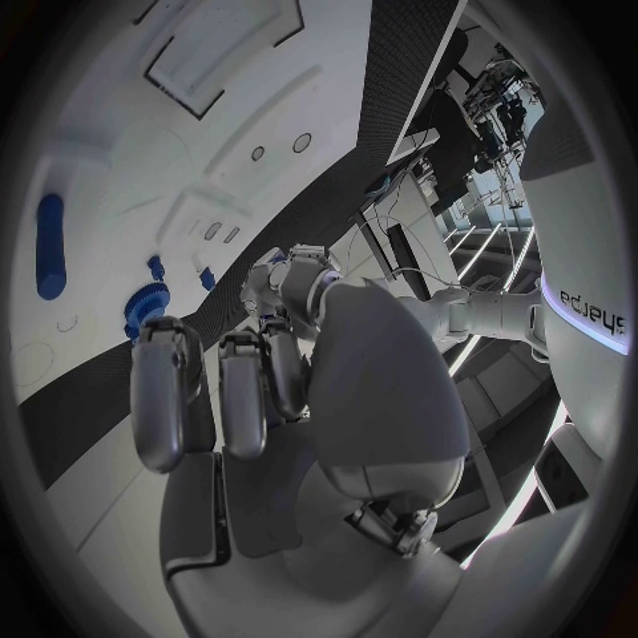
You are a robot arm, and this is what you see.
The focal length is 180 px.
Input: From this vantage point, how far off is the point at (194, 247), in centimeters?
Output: 17.3
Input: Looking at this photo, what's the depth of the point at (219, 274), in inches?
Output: 11.2
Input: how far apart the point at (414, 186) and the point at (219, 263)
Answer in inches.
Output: 62.2
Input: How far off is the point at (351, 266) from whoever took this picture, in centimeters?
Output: 154.0
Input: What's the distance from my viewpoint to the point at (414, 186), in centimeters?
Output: 120.5
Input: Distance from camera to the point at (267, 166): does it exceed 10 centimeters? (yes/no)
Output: yes
